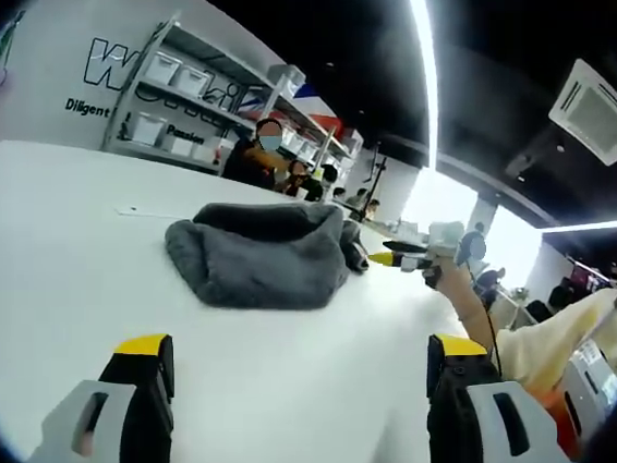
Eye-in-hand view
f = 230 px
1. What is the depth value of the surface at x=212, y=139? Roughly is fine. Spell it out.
Two hundred twenty-five centimetres.
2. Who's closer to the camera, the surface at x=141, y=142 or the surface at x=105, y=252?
The surface at x=105, y=252.
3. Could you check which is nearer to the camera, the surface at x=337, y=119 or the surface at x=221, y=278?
The surface at x=221, y=278.
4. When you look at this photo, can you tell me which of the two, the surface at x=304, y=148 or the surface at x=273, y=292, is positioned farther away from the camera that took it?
The surface at x=304, y=148.
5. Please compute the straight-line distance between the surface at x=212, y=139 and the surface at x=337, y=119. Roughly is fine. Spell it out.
Three hundred fifty-three centimetres.
